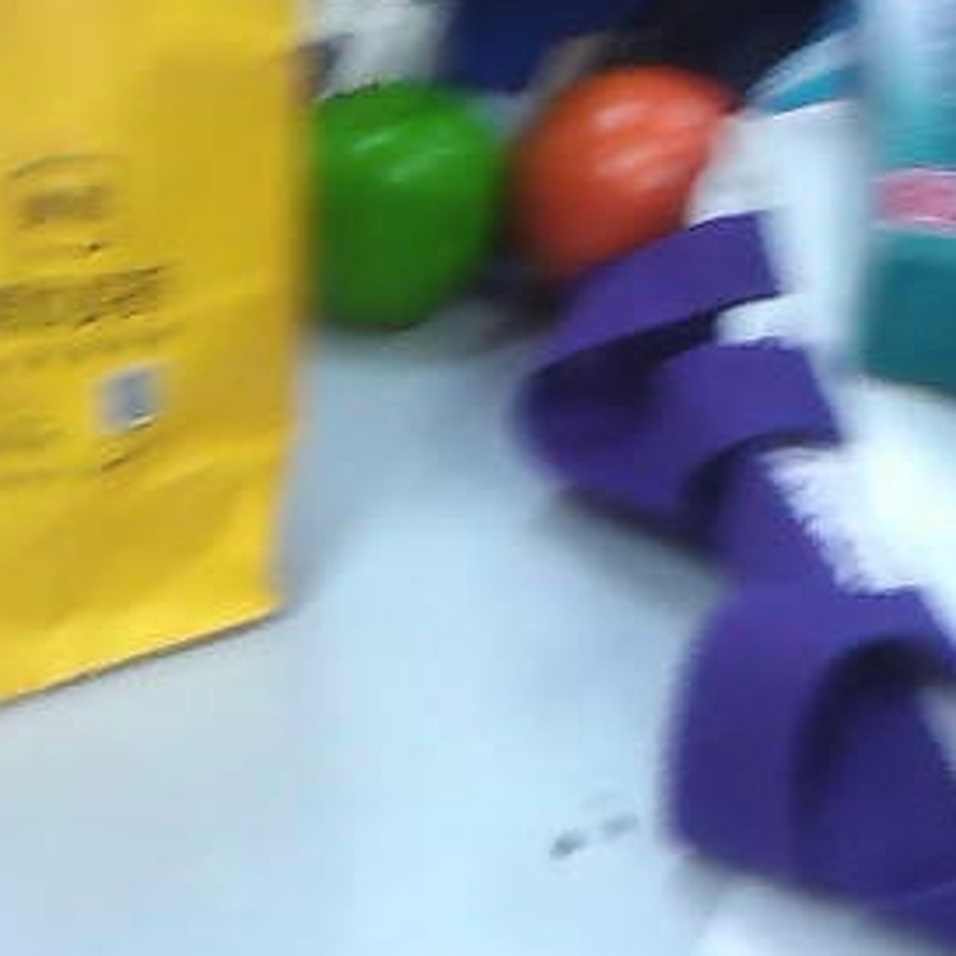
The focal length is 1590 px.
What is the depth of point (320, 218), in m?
0.502
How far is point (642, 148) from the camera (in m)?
0.482
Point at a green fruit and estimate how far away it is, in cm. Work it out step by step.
Position in the image: (411, 159)
Edges: (409, 82), (409, 323)
Span in the image = 323 - 82 = 241 px
Real span ≈ 8.0 cm
Depth = focal length * real span / span in the image = 1590 * 8.0 / 241 = 52.8 cm
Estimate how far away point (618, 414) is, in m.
0.408
